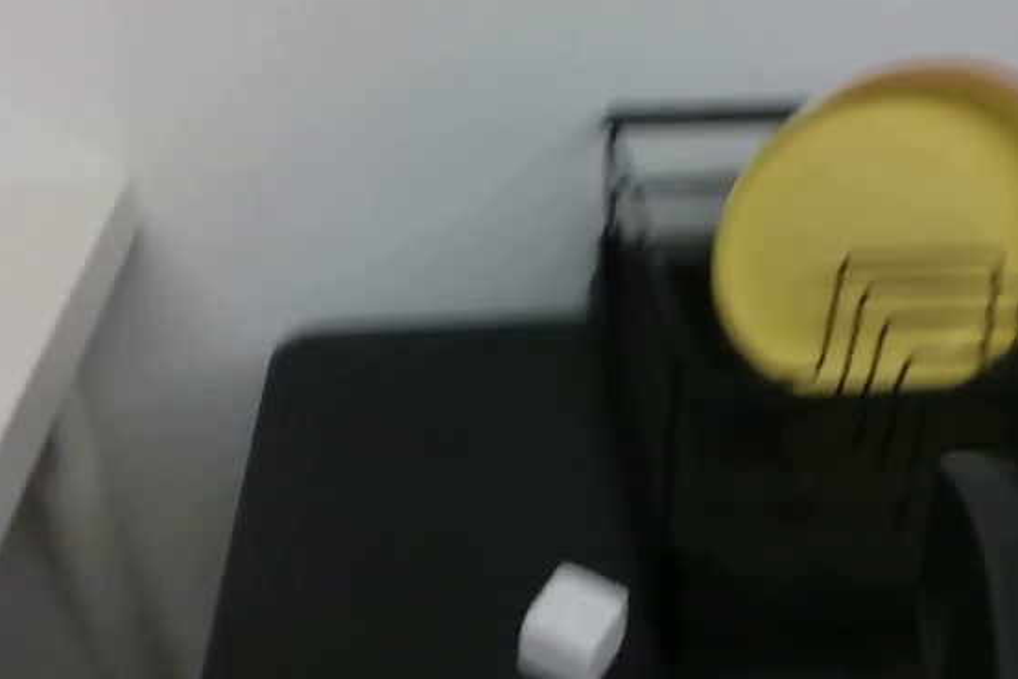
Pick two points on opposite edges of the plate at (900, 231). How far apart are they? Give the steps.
Actual span ≈ 17.6 cm
Opposite edges: (897, 65), (897, 386)
Span in the image = 386 - 65 = 321 px
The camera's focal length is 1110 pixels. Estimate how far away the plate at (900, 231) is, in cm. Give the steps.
Distance from the camera = focal length * actual span / span in the image = 1110 * 17.6 / 321 = 60.9 cm
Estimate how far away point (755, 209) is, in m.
0.58
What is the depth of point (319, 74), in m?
0.64
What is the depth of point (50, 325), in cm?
54.9
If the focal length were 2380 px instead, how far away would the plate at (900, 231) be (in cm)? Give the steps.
Distance from the camera = focal length * actual span / span in the image = 2380 * 17.6 / 321 = 130.5 cm
